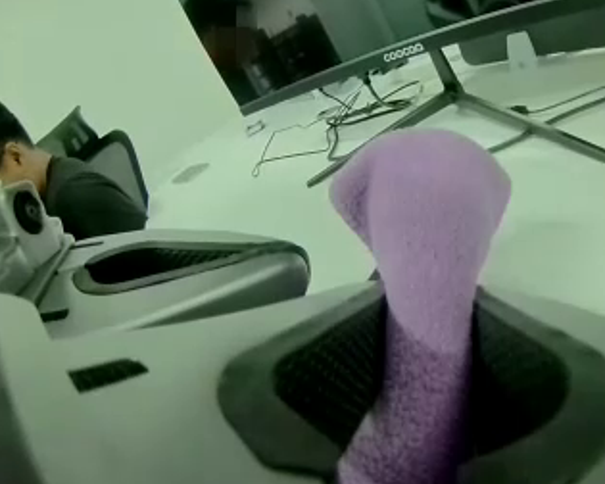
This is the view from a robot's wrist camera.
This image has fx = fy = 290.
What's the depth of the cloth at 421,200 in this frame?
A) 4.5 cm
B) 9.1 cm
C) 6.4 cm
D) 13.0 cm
B
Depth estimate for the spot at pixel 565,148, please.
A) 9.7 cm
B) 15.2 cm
B
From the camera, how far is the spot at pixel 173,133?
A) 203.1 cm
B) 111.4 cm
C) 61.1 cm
A
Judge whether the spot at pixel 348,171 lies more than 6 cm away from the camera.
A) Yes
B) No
A
